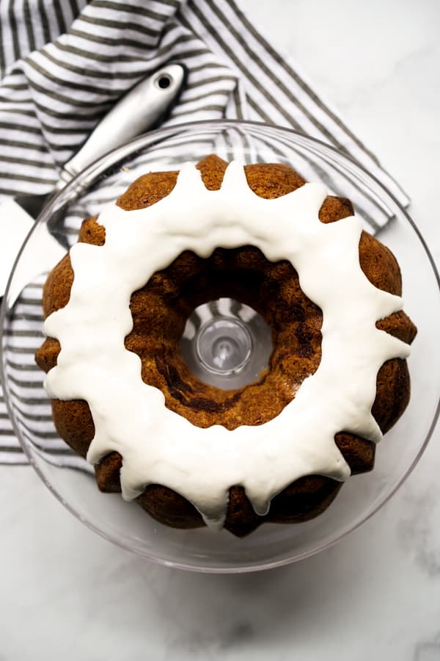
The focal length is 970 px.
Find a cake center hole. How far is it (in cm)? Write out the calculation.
Position in the image: (226, 344)
Opposite edges: (191, 314), (261, 372)
Apparent size = √((261 − 191)² + (372 − 314)²) = 91 px
Actual size ≈ 7.0 cm
Distance from the camera = focal length × actual size ÷ apparent size = 970 × 7.0 ÷ 91 = 74.6 cm
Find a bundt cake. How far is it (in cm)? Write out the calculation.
Position in the image: (203, 420)
Opposite edges: (86, 220), (367, 470)
Apparent size = √((367 − 86)² + (470 − 220)²) = 376 px
Actual size ≈ 23.8 cm
Distance from the camera = focal length × actual size ÷ apparent size = 970 × 23.8 ÷ 376 = 61.4 cm
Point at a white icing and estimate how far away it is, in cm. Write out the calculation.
Position in the image: (144, 403)
Opposite edges: (48, 377), (400, 306)
Apparent size = √((400 − 48)² + (377 − 306)²) = 359 px
Actual size ≈ 22.5 cm
Distance from the camera = focal length × actual size ÷ apparent size = 970 × 22.5 ÷ 359 = 60.8 cm
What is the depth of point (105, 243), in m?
0.618
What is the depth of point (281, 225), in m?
0.610
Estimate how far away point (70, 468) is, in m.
0.706
